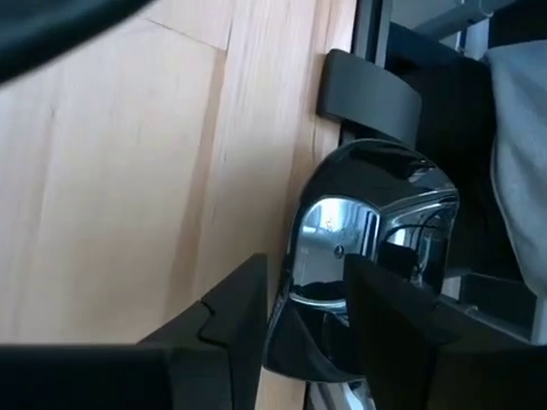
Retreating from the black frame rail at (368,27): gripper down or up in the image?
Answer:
Down
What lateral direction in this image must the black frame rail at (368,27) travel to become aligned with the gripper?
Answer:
Left
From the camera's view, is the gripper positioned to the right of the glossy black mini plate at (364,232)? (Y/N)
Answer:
N
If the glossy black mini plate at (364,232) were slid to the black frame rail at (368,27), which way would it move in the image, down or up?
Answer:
Up
